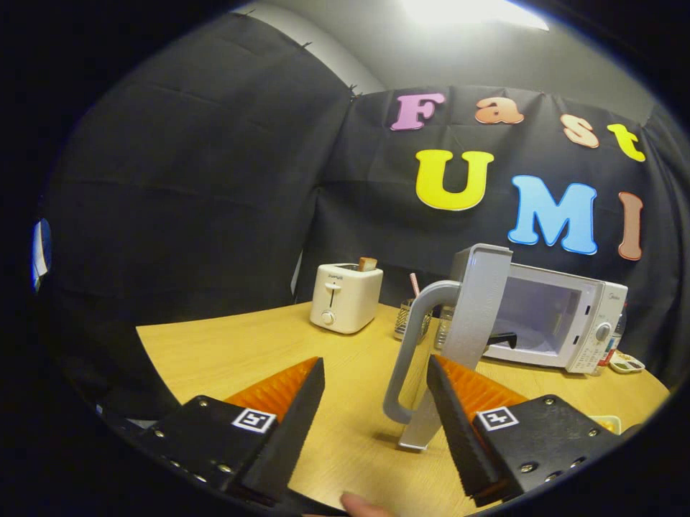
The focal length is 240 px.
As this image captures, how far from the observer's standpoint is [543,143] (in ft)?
1.818

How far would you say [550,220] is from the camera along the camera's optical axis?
549 mm

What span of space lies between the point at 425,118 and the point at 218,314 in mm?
1278

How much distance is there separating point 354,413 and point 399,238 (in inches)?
28.77

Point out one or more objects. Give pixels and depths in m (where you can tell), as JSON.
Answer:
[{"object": "table", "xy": [234, 352], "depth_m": 0.330}, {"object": "small dish", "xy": [625, 362]}, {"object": "toaster", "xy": [346, 296], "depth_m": 0.493}, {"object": "microwave door", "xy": [464, 338]}]

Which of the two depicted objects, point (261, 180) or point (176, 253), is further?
point (261, 180)

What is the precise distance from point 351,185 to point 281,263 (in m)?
0.484

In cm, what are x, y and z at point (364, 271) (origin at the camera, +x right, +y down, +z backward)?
(4.7, 3.4, -56.0)

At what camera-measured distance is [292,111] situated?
81.8 cm

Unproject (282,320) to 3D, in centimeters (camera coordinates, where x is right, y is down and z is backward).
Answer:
(-15.3, 16.6, -53.0)

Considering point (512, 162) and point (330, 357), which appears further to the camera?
point (512, 162)

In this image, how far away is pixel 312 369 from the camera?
0.124 metres

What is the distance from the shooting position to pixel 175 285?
62.0cm

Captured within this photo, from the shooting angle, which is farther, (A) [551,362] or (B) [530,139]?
(B) [530,139]

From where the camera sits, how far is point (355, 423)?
0.213 metres

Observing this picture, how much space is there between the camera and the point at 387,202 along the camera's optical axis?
2.948 ft

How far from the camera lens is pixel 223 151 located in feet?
2.135

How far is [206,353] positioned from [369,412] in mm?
260
